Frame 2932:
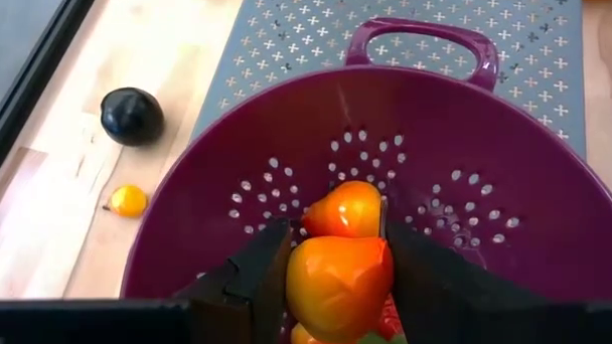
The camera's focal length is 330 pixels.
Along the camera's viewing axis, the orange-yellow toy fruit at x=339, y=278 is 3.3 inches out.
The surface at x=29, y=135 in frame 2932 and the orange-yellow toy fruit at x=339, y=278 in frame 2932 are 17.0 inches apart.
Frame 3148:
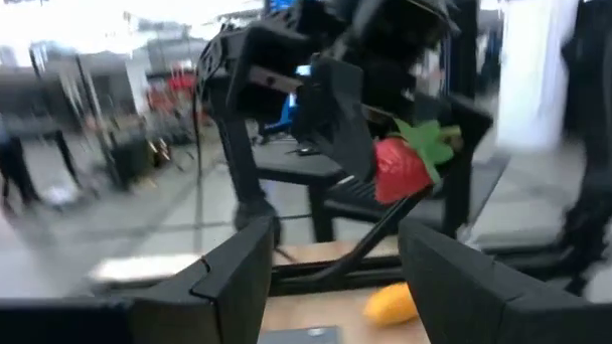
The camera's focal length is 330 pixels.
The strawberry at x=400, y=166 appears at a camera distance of 6.3 inches.
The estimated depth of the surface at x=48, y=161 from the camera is 154.6 inches.
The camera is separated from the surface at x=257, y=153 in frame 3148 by 43.6 inches.
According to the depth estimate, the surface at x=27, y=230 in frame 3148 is 134.0 inches from the camera.
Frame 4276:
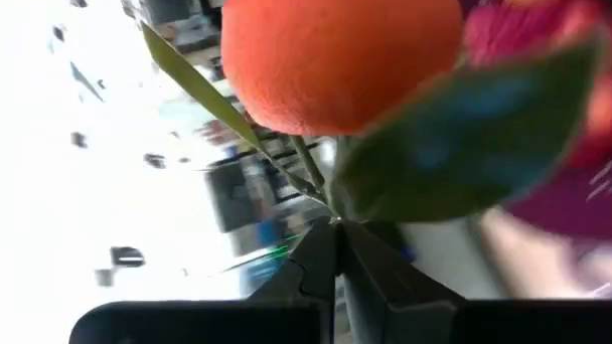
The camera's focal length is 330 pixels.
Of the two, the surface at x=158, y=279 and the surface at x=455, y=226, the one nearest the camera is the surface at x=455, y=226.
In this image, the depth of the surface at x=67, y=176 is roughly 77.6 inches.
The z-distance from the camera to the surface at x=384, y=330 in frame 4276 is 2.4 inches.
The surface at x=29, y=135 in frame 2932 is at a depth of 14.4 inches.
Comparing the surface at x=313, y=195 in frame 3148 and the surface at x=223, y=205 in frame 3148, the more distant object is the surface at x=223, y=205 in frame 3148.
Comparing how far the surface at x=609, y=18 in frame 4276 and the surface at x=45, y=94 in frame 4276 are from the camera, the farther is the surface at x=45, y=94 in frame 4276.
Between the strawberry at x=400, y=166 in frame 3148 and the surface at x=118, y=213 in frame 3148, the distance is 160.1 inches.
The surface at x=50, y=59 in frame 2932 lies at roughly 15.3 inches from the camera.
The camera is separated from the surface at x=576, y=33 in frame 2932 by 7.7 inches.
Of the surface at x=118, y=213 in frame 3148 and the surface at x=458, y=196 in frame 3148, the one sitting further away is the surface at x=118, y=213 in frame 3148.
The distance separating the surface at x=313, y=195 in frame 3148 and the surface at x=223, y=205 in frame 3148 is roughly 104.9 inches.
